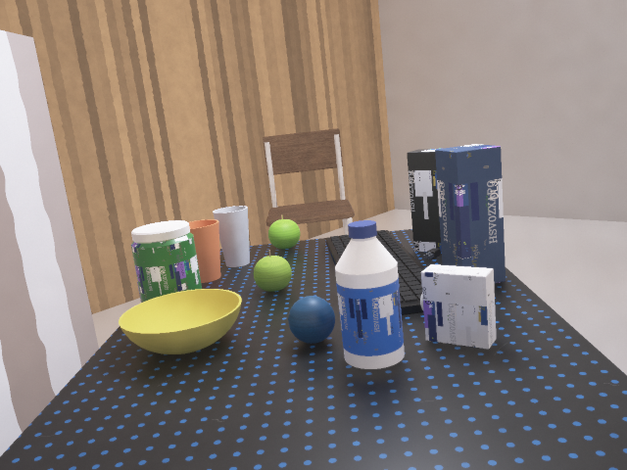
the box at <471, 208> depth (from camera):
78.6 centimetres
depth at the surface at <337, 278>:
60.4 centimetres
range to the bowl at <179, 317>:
77.7 centimetres
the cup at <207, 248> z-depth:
96.9 centimetres
